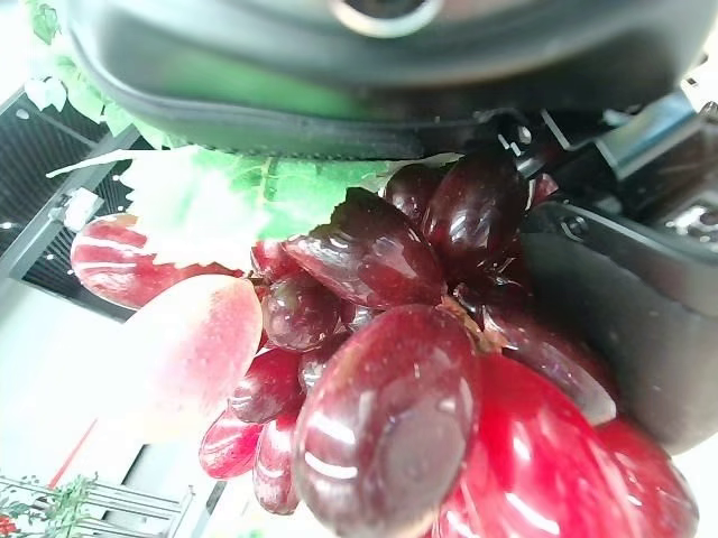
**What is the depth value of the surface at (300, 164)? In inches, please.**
2.6in, roughly.

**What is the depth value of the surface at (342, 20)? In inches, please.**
1.6in, roughly.

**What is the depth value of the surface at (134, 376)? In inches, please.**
2.5in, roughly.

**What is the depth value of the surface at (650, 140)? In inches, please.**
2.0in, roughly.

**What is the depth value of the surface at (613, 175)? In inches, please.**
2.2in, roughly.

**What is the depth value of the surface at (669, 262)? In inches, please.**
2.0in, roughly.

